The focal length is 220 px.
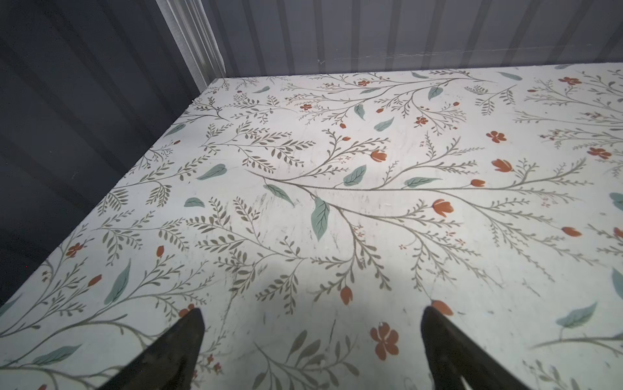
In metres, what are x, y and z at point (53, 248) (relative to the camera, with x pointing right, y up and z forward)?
(-0.266, -0.052, 0.224)

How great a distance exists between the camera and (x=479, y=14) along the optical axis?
29.7 centimetres

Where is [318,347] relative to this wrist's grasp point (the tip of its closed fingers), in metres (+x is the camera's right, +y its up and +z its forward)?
(0.005, -0.033, 0.034)

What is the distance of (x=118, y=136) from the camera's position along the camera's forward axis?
0.918ft

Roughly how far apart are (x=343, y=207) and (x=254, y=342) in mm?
111

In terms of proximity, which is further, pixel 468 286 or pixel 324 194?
pixel 324 194

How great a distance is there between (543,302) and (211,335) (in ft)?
0.662

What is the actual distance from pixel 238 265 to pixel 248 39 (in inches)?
14.59

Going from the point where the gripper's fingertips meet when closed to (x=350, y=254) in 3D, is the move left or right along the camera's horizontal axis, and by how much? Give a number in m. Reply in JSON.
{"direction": "right", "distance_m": 0.030}

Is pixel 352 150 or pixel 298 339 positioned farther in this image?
pixel 352 150

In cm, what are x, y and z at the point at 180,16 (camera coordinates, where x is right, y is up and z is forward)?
(-20.6, 26.1, 34.2)

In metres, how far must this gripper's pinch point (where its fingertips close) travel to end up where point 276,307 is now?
0.058

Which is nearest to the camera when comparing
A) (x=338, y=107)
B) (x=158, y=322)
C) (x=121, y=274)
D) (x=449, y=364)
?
(x=449, y=364)

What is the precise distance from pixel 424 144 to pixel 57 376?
0.323 m

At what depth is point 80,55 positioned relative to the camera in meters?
0.238

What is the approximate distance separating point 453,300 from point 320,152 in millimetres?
162

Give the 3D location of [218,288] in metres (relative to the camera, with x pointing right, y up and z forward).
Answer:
(-0.067, -0.063, 0.157)

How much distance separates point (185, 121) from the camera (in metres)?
0.307

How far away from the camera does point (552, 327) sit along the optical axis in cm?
12.0

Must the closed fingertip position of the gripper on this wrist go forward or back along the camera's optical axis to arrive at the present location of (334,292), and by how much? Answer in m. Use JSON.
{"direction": "forward", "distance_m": 0.052}

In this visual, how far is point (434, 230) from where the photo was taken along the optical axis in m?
0.164

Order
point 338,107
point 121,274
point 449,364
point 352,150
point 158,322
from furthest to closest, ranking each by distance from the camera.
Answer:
point 338,107
point 352,150
point 121,274
point 158,322
point 449,364

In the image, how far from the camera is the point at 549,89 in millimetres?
252

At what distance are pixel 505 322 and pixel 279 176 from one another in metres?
0.190

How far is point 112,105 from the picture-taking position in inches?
10.66

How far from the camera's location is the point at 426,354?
90 mm
